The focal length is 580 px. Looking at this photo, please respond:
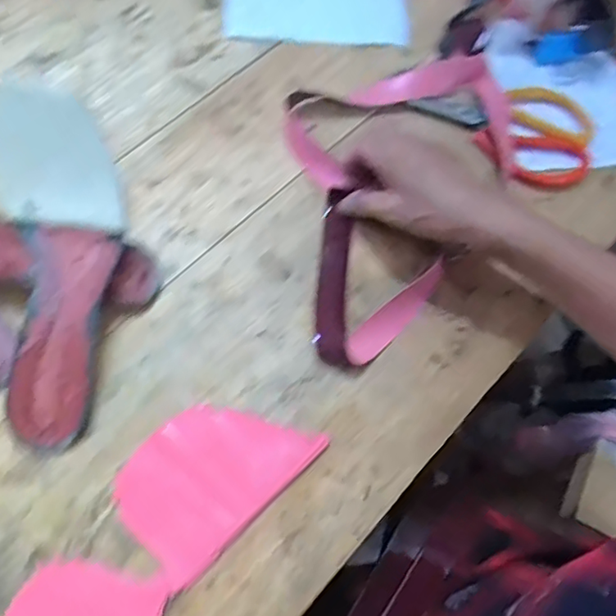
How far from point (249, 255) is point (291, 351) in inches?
3.65

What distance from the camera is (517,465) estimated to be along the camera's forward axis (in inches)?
28.32

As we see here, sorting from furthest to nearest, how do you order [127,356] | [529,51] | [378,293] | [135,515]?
1. [529,51]
2. [378,293]
3. [127,356]
4. [135,515]

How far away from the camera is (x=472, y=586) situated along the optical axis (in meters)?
0.428

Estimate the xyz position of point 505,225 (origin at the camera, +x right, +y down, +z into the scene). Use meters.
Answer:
(0.138, -0.057, 0.405)

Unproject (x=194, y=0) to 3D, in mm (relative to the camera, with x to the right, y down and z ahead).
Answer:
(-118, -318, 607)

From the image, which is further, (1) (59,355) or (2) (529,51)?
(2) (529,51)

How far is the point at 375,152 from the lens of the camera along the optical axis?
0.456 meters

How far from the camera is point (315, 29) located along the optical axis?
2.117 ft

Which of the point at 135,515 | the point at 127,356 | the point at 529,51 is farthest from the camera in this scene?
the point at 529,51

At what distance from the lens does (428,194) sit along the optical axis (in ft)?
1.381

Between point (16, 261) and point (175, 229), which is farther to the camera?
point (175, 229)

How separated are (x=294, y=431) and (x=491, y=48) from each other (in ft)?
1.570

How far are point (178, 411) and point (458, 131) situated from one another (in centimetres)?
36.1

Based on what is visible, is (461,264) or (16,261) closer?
(16,261)

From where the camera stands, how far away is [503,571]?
16.84 inches

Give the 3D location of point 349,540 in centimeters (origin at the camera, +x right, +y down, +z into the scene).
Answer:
(2.8, 16.0, 39.2)

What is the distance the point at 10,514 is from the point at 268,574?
178 millimetres

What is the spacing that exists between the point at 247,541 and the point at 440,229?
259 millimetres

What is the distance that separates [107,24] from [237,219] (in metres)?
0.242

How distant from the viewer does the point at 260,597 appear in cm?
37.1

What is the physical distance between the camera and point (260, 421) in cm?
41.8

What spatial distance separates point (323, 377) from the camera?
1.438ft
